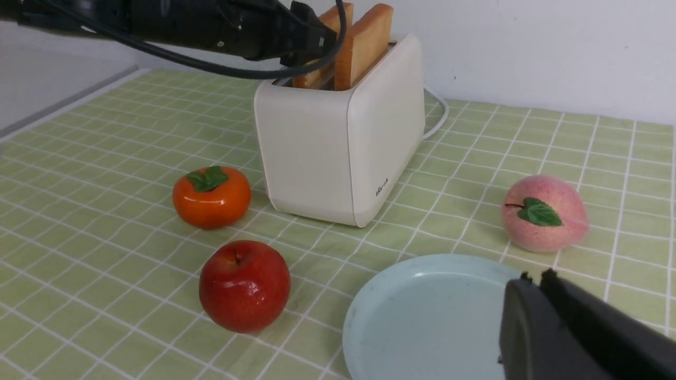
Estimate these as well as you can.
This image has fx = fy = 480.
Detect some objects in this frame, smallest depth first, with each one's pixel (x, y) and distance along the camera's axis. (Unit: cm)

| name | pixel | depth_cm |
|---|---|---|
| red apple | [244, 286] | 40.4 |
| light blue plate | [434, 317] | 43.1 |
| pink peach | [541, 213] | 44.4 |
| white toaster | [328, 155] | 47.7 |
| bread slice | [367, 40] | 48.6 |
| orange persimmon | [214, 197] | 54.8 |

